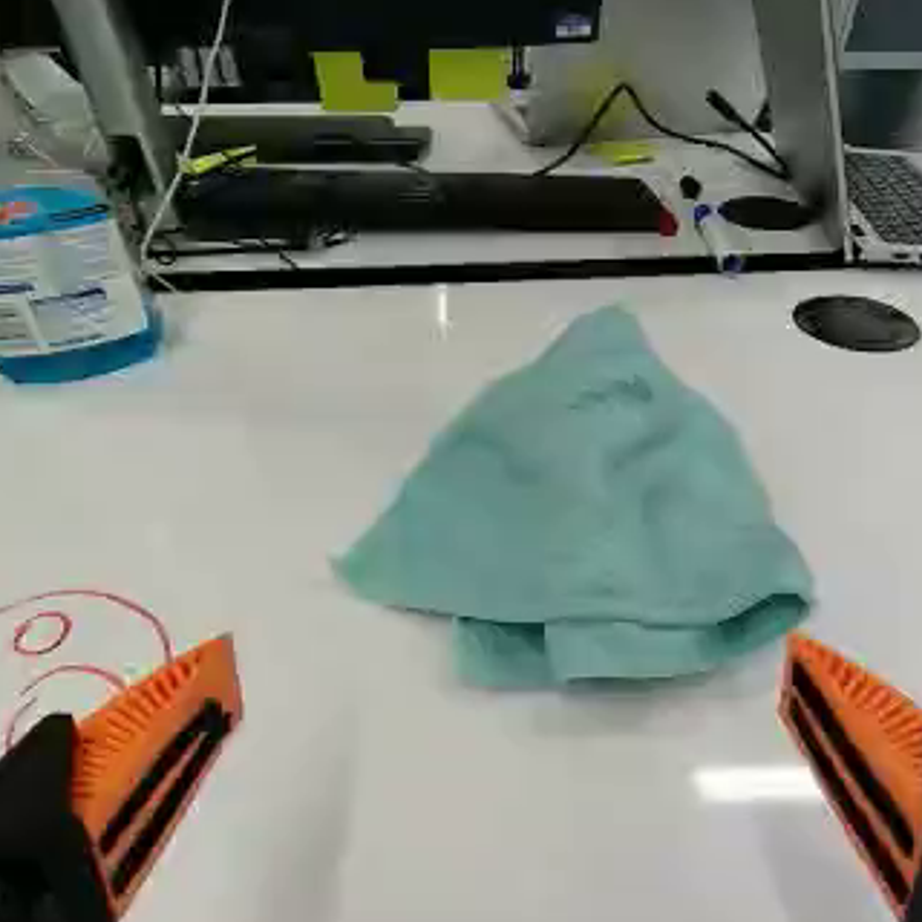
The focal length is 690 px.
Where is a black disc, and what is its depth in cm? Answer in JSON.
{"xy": [851, 321], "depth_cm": 52.4}
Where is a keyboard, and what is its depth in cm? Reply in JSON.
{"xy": [909, 211], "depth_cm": 64.9}
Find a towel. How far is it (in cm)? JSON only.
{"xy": [586, 522], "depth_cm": 30.6}
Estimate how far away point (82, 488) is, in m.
0.382
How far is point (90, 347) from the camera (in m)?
0.457
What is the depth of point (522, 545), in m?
0.307
